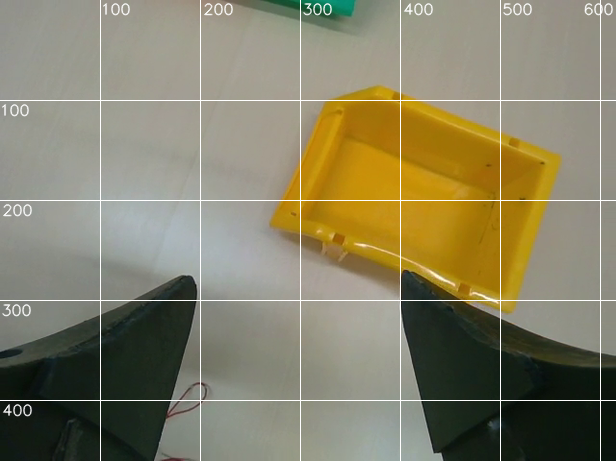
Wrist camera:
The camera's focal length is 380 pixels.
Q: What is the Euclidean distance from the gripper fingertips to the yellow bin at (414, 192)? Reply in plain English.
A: It's 22.1 centimeters.
